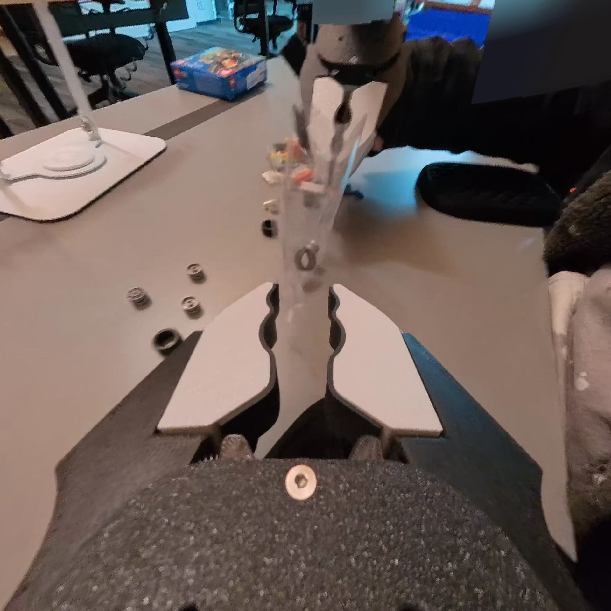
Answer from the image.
depth difference (the printed blue box located at (220, 73) farther than pixel (265, 348)): 17 inches
depth difference (pixel (131, 305) farther than pixel (213, 354)): 6 inches
depth difference (pixel (578, 484) farther than pixel (407, 341)): 3 inches
pixel (577, 377) vs pixel (568, 493) nearer camera: Pixel (568, 493)
